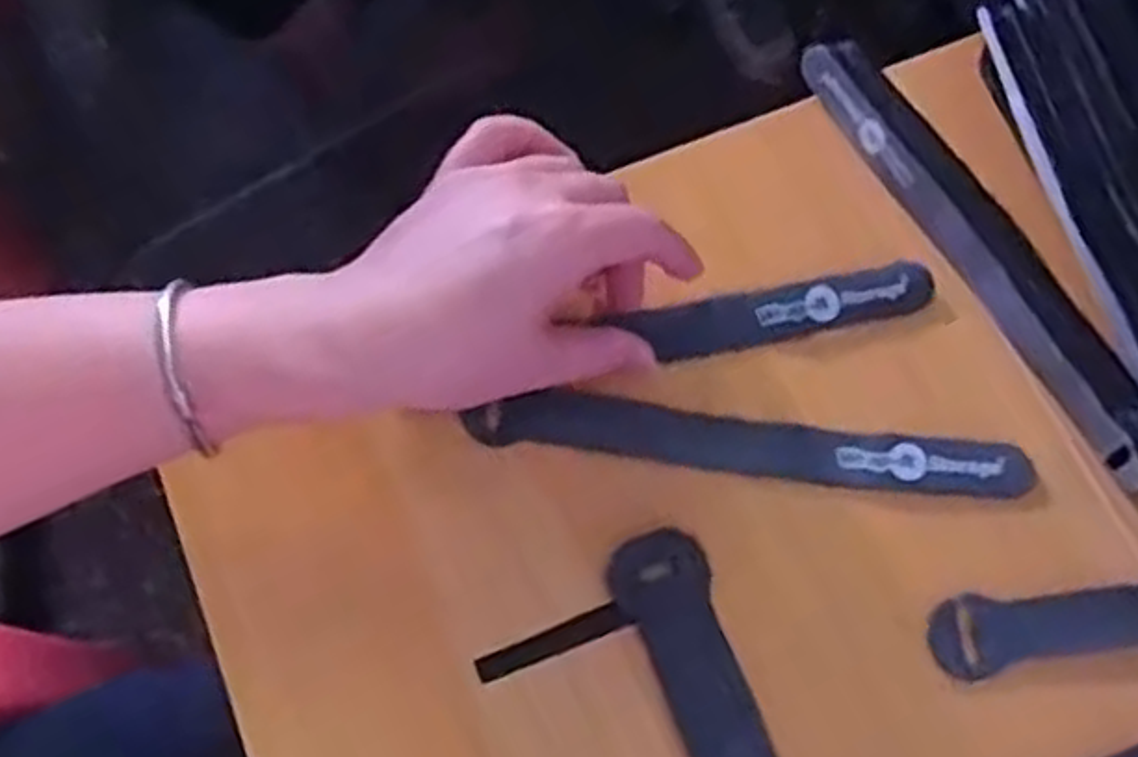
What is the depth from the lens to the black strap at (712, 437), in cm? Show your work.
Edge pixels: (468, 412), (1035, 485)
Actual size parallel to the image plane ≈ 19.6 cm
Size in pixels = sqrt((1035 - 468)^2 + (485 - 412)^2) = 572 px
Focal length ≈ 1160 px
Distance from the camera = focal length * actual size / size in pixels = 1160 * 19.6 / 572 = 39.7 cm
